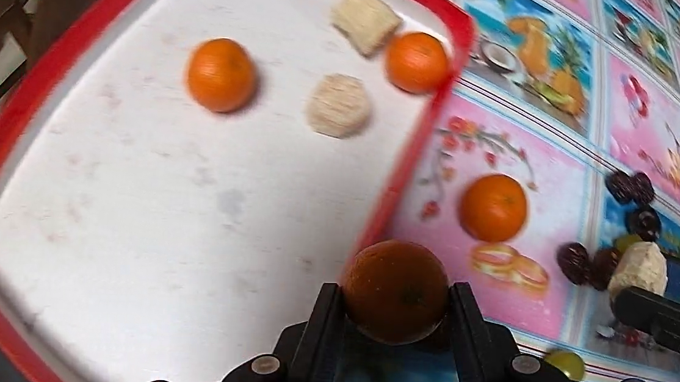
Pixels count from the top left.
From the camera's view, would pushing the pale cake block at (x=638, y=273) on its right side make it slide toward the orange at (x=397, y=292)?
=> yes
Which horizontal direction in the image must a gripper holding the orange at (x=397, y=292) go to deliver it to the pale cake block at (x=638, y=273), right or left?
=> right
